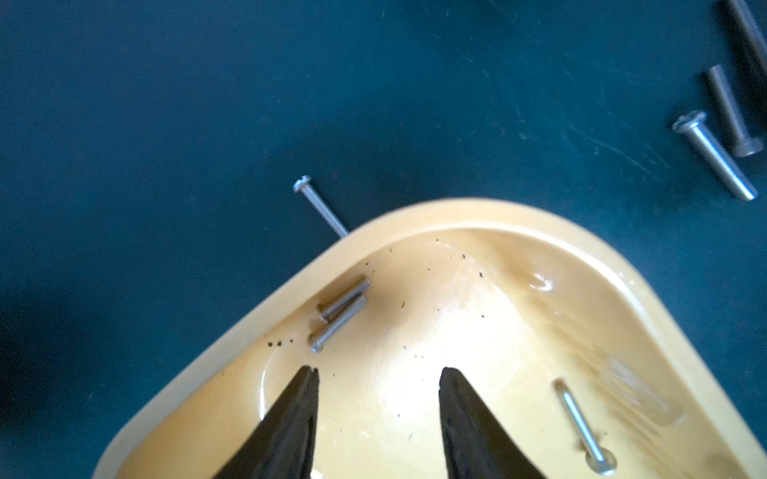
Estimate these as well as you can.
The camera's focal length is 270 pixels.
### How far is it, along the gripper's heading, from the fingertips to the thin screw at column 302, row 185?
Approximately 5.3 centimeters.

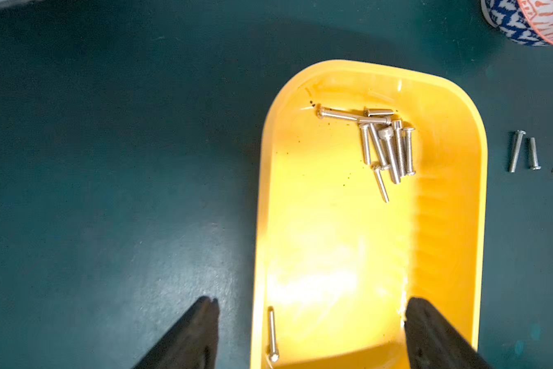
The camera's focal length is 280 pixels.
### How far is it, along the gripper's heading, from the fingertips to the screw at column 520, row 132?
Approximately 20.3 centimeters.

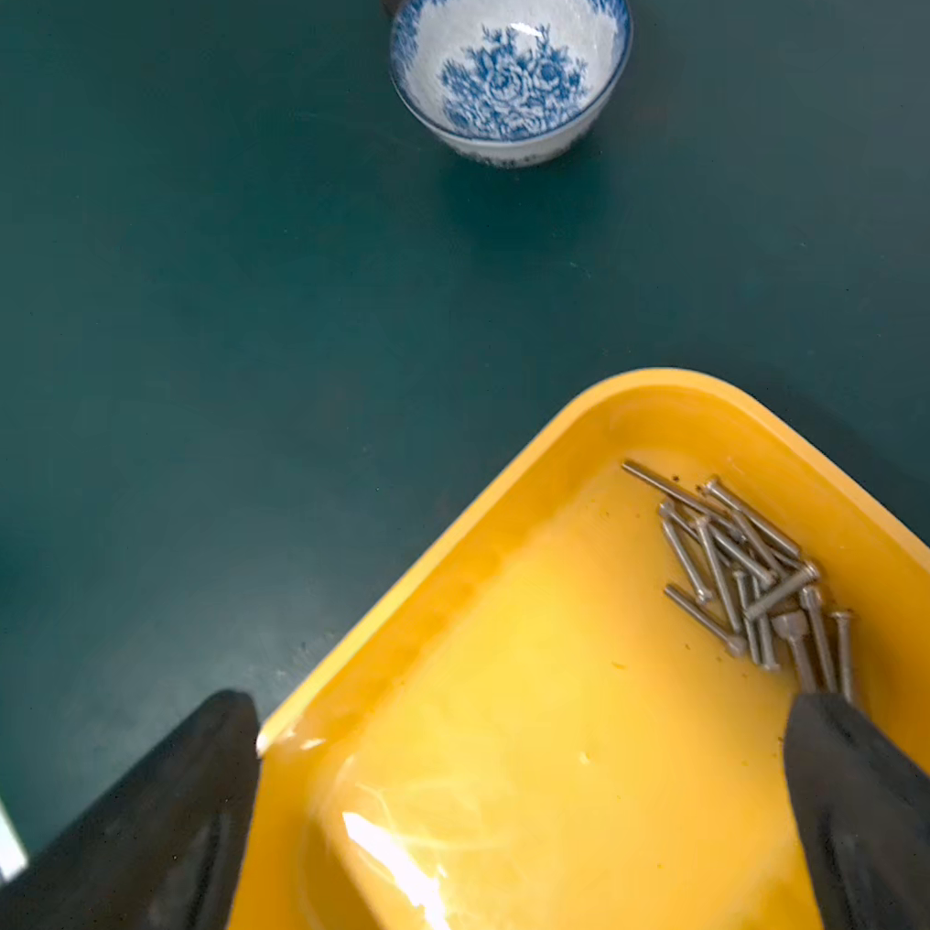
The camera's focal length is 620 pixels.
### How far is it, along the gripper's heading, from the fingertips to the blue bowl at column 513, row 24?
Approximately 32.2 centimeters.

